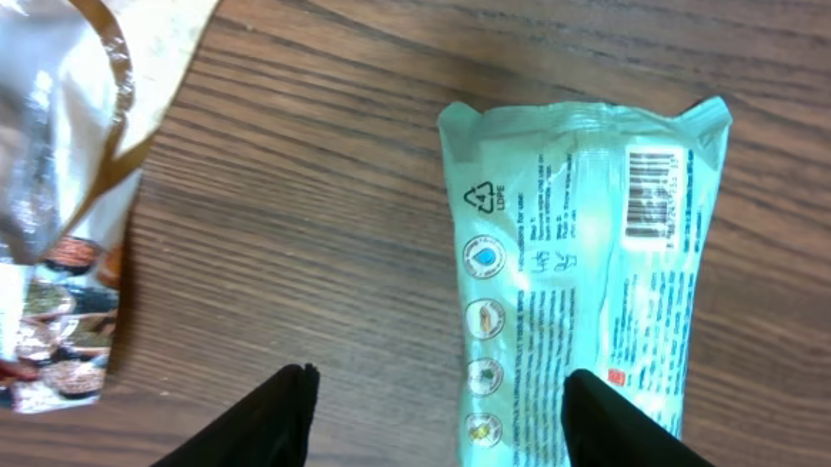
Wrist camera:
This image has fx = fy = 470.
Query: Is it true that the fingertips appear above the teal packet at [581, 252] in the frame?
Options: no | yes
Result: no
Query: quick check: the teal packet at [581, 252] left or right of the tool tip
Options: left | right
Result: right
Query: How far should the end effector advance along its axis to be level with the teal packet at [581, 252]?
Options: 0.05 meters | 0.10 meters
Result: 0.05 meters
